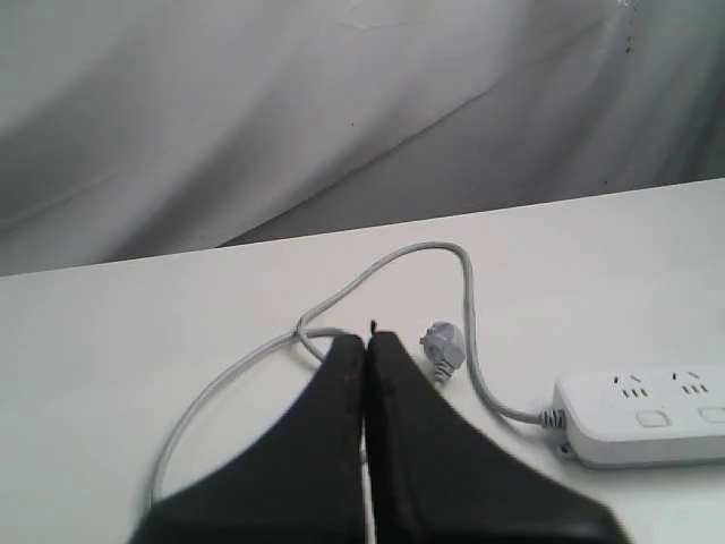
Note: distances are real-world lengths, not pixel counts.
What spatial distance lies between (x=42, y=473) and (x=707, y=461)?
0.46m

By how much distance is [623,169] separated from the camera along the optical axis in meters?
1.10

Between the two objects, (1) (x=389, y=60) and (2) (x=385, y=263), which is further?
(1) (x=389, y=60)

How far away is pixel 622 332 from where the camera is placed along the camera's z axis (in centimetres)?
49.9

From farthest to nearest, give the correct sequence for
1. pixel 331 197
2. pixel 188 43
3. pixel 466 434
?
pixel 331 197, pixel 188 43, pixel 466 434

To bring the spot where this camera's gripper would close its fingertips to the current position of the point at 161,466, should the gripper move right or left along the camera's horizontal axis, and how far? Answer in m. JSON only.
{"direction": "left", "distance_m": 0.142}

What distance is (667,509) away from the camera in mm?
339

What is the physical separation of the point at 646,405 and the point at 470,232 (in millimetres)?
353

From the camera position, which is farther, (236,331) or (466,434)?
(236,331)

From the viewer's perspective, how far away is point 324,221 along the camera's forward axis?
1.03m

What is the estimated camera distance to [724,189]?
0.77 meters

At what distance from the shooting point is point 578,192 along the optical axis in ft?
3.64

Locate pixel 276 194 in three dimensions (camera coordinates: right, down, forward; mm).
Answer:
(-146, -92, 977)

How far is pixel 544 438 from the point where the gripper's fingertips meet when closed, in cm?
32.2

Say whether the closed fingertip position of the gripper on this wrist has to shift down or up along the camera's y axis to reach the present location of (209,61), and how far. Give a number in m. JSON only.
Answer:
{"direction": "up", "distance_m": 0.309}

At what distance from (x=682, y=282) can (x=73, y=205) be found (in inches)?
33.44

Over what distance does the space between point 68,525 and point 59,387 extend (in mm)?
158

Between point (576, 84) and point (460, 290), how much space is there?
611 mm

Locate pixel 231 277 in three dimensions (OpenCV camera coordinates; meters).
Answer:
(-0.149, 0.035, 0.645)

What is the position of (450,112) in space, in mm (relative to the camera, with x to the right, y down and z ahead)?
(158, -236, 983)

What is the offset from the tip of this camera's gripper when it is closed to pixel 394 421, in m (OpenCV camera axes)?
(0.003, -0.007, -0.038)

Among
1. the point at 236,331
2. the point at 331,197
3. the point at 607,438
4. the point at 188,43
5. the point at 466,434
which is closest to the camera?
the point at 466,434

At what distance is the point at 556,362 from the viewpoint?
18.40 inches

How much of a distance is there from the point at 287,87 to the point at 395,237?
34.3 centimetres

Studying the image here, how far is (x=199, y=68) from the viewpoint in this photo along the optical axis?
84.3cm

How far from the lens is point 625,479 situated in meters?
0.36

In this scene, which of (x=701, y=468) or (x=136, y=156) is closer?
(x=701, y=468)
